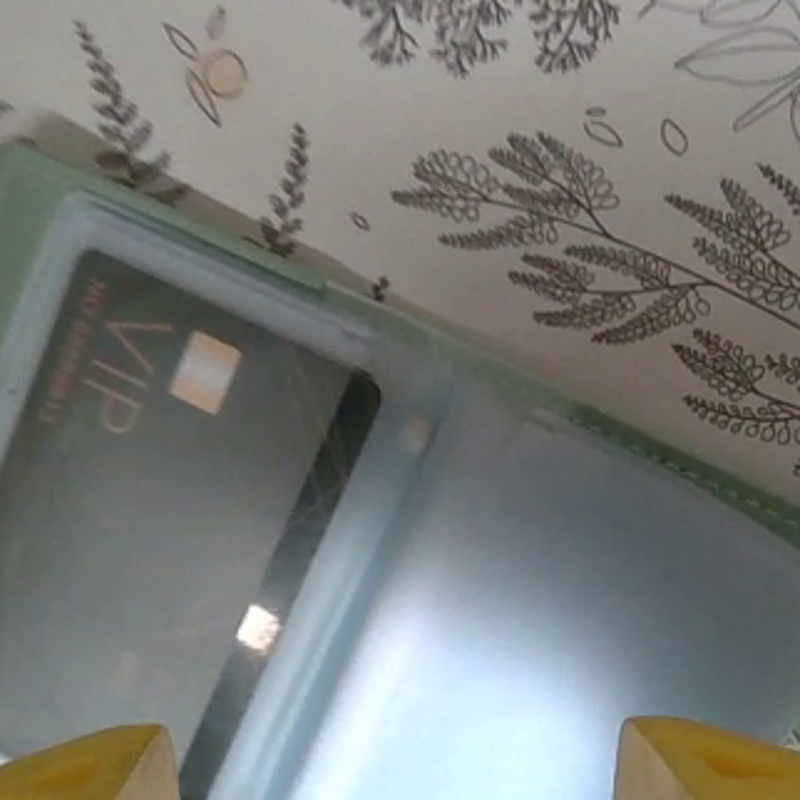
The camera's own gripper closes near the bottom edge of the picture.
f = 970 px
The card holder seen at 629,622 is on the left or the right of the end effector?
right
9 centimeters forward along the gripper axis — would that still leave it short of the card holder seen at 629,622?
nope
